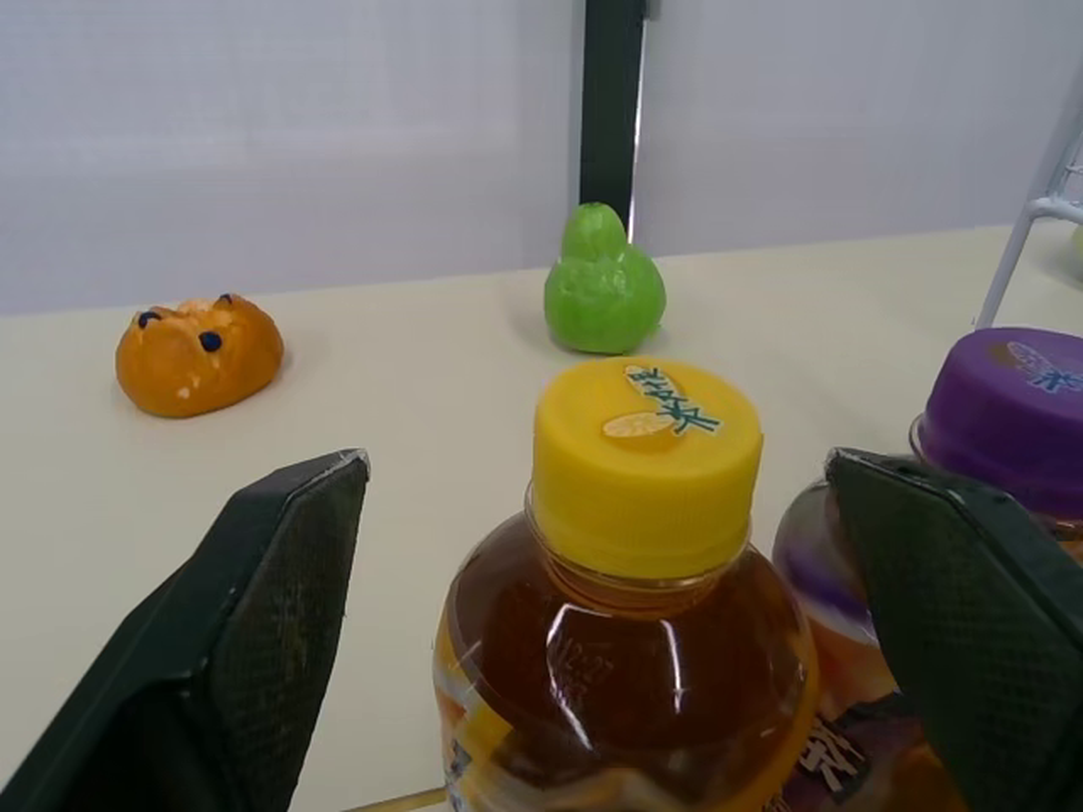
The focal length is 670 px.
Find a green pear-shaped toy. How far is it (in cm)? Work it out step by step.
Pixel: (603, 286)
Opposite edges: (585, 351), (625, 238)
Span in pixels = sqrt((625 - 585)^2 + (351 - 238)^2) = 120 px
Physical span ≈ 7.2 cm
Distance = focal length * physical span / span in pixels = 670 * 7.2 / 120 = 40.2 cm
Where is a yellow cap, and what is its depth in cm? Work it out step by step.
Pixel: (648, 444)
Opposite edges: (533, 462), (754, 473)
Span in pixels = sqrt((754 - 533)^2 + (473 - 462)^2) = 221 px
Physical span ≈ 2.5 cm
Distance = focal length * physical span / span in pixels = 670 * 2.5 / 221 = 7.6 cm
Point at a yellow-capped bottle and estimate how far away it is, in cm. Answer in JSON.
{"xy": [626, 658], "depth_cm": 8.4}
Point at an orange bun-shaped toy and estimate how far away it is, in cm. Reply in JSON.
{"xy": [193, 359], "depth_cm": 34.1}
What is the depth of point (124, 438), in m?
0.34
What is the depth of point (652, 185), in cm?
69.8
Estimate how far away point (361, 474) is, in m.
0.10
